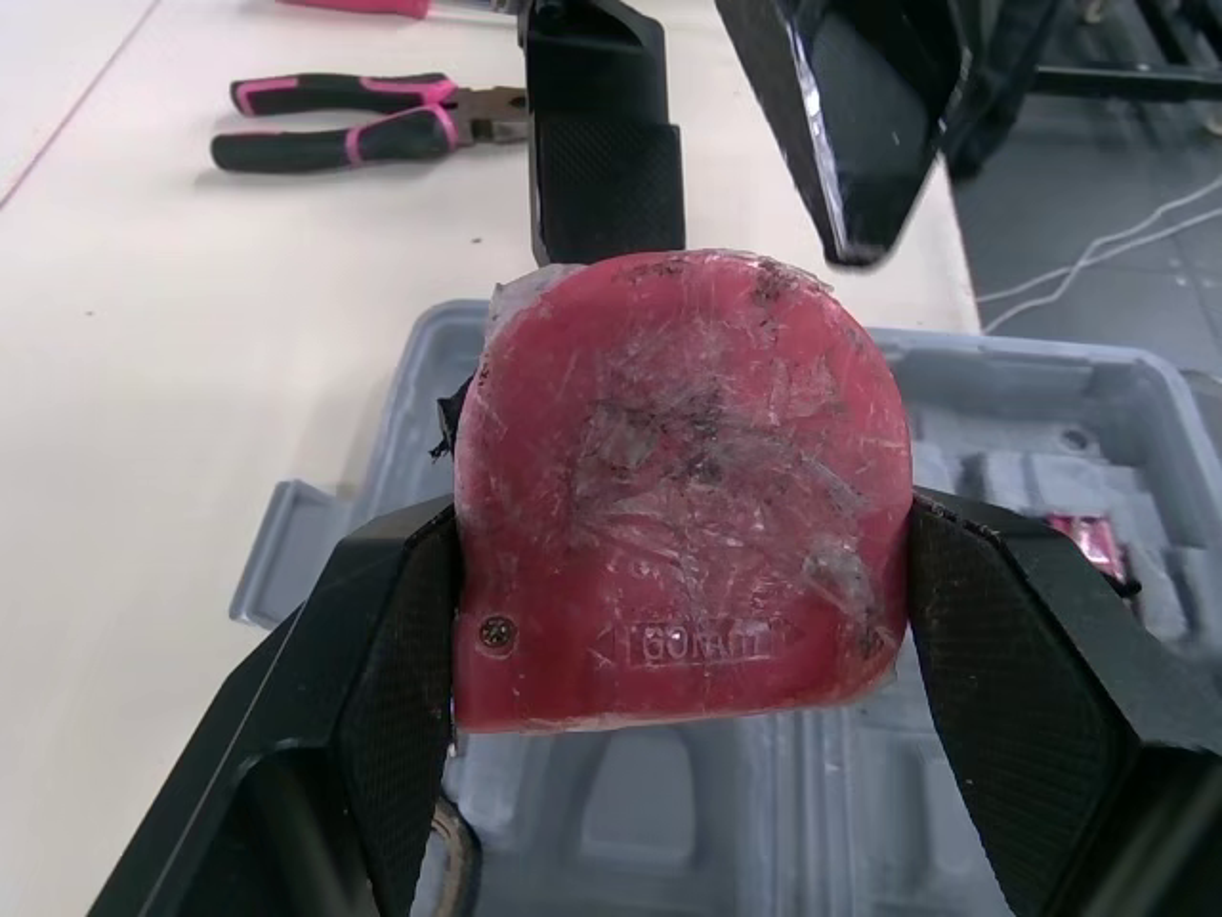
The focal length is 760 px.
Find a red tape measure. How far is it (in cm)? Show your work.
Location: (678, 518)
Endpoints: (683, 251), (683, 719)
Apparent span = 719 - 251 = 468 px
Physical span ≈ 5.9 cm
Depth = focal length * physical span / apparent span = 760 * 5.9 / 468 = 9.6 cm
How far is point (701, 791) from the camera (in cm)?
18.2
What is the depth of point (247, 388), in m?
0.25
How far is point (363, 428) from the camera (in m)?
0.24
